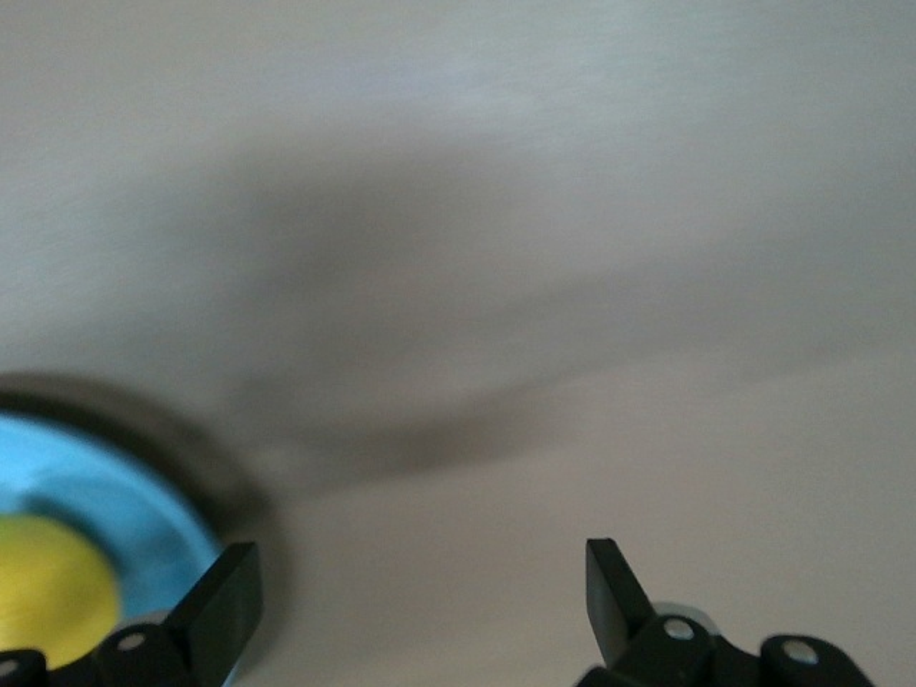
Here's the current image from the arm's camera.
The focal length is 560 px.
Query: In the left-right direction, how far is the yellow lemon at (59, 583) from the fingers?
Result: 15.2 centimetres to the left.
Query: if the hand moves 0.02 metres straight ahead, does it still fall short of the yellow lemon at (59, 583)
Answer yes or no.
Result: Yes.
